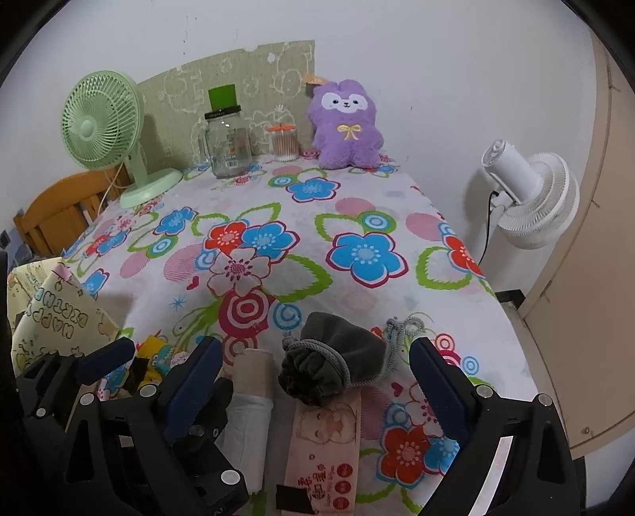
[request] For this image, determine the depth of point (471, 122). [cm]
[reply] 46
[request] Find the distance between point (368, 140) and the camera. [cm]
[reply] 40
[request] how far away is point (383, 332) from the camera in this shot
[cm]
[reply] 18
